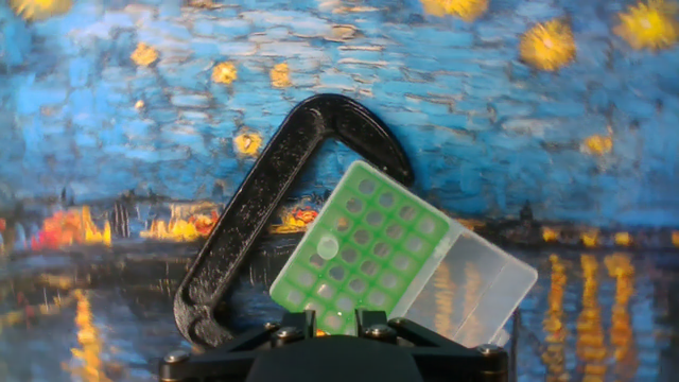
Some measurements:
A string stretched from the surface at (83, 67) to the surface at (487, 273) would measure 45.0 cm.
The z-distance from the camera to the surface at (83, 67) is 47.6 cm.
From the lens, the surface at (151, 166) is about 48.5 cm away.
